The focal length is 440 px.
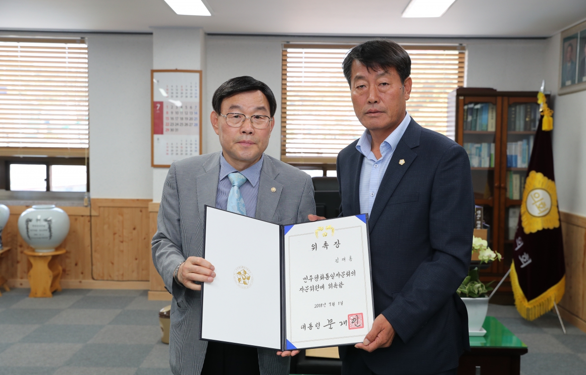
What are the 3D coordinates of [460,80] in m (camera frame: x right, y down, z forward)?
(1.81, -1.15, 4.73)

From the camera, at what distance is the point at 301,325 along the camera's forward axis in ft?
3.91

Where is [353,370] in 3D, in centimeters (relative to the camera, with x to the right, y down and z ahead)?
(18, 54, 130)

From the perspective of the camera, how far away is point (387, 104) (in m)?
1.27

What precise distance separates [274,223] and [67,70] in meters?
4.37

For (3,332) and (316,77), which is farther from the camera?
(316,77)

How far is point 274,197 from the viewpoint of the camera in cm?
140

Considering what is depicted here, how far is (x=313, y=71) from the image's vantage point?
477cm

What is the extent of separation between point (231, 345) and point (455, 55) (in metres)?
4.31

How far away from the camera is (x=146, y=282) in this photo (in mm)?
4767

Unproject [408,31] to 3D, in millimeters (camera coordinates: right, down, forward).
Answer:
(1160, -1561, 4375)

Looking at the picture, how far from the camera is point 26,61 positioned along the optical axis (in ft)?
15.3

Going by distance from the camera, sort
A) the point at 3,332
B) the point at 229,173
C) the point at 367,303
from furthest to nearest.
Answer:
1. the point at 3,332
2. the point at 229,173
3. the point at 367,303

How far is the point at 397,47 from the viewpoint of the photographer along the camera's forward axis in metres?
1.26

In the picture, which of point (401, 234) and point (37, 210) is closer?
point (401, 234)

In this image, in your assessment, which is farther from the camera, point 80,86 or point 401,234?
point 80,86

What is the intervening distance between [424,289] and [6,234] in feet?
16.1

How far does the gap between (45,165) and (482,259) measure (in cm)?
452

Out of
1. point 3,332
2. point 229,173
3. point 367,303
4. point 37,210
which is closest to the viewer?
point 367,303

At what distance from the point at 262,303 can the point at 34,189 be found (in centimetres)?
463

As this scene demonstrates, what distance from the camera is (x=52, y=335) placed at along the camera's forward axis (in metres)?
3.45

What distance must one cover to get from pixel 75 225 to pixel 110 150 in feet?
2.94

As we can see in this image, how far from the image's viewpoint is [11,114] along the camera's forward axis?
4712mm
